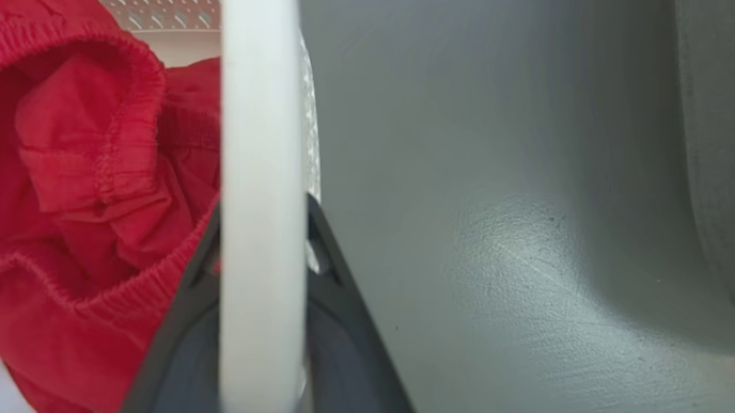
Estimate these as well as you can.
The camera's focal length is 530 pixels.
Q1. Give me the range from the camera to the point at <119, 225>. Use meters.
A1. About 0.139 meters.

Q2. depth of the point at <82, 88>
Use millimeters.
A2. About 131 millimeters.

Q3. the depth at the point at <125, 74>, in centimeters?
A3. About 13.8 centimeters.

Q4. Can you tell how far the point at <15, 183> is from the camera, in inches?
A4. About 5.5 inches.

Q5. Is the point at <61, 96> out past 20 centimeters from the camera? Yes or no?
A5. No.

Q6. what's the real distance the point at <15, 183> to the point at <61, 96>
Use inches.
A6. About 1.4 inches.

